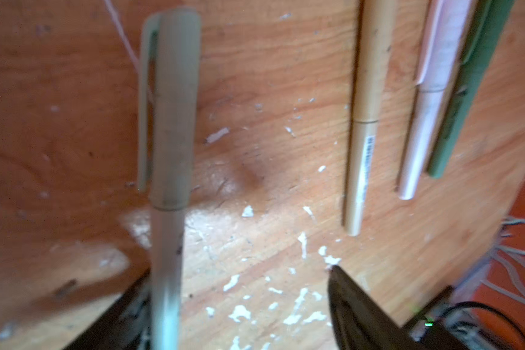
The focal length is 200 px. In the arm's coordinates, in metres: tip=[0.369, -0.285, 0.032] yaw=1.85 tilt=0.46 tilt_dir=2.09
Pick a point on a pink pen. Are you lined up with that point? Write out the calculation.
Pink pen: pixel (439, 20)
Where the gripper would land: (223, 251)
Offset right in the image ≈ 0.124 m
Offset up in the image ≈ 0.109 m
Image right, in the arm's axes = (cos(yaw), sin(yaw)) = (cos(1.85), sin(1.85)) = (-0.276, 0.961)
Image up, in the arm's axes = (-sin(yaw), cos(yaw)) = (-0.961, -0.276)
Move = offset right × image right + offset up × image up = 0.124 × (-0.276, 0.961) + 0.109 × (-0.961, -0.276) = (-0.139, 0.089) m
Target = tip + move = (0.369, -0.285) + (-0.139, 0.089) = (0.230, -0.196) m
Length of the move = √((-0.139)² + 0.089²) = 0.165 m
Lined up (within 0.02 m)? 0.165 ≥ 0.02, so no
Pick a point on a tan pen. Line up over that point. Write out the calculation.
Tan pen: pixel (373, 22)
Where the gripper would land: (223, 251)
Offset right in the image ≈ 0.069 m
Offset up in the image ≈ 0.103 m
Image right, in the arm's axes = (cos(yaw), sin(yaw)) = (cos(1.85), sin(1.85)) = (-0.276, 0.961)
Image up, in the arm's axes = (-sin(yaw), cos(yaw)) = (-0.961, -0.276)
Move = offset right × image right + offset up × image up = 0.069 × (-0.276, 0.961) + 0.103 × (-0.961, -0.276) = (-0.118, 0.038) m
Target = tip + move = (0.369, -0.285) + (-0.118, 0.038) = (0.251, -0.247) m
Length of the move = √((-0.118)² + 0.038²) = 0.124 m
Lined up to begin with (within 0.02 m)? 0.124 ≥ 0.02, so no
